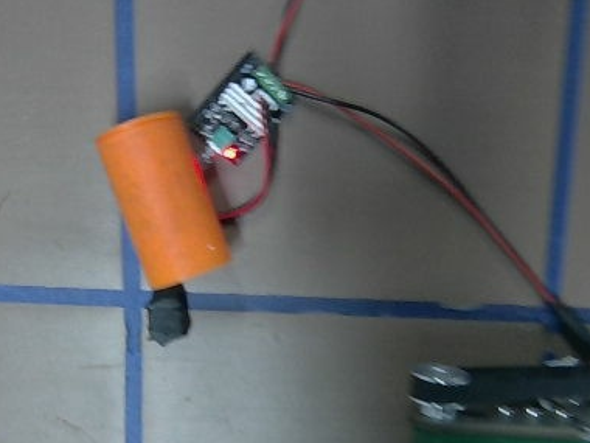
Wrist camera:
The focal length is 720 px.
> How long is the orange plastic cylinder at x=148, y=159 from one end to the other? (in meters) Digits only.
0.082
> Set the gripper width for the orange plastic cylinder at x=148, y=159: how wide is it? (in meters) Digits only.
0.043
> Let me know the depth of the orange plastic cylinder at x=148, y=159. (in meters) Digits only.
0.354
